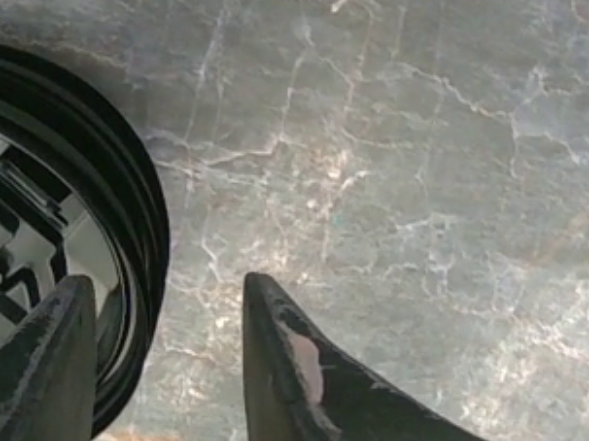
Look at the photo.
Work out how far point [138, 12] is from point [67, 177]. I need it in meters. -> Estimated: 0.05 meters.
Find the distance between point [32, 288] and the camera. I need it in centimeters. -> About 17 centimeters.
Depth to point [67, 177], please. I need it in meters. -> About 0.15 meters from the camera.
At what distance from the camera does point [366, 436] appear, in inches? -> Roughly 3 inches from the viewpoint.
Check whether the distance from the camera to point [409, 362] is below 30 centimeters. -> Yes.
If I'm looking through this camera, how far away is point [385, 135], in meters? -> Roughly 0.21 meters from the viewpoint.
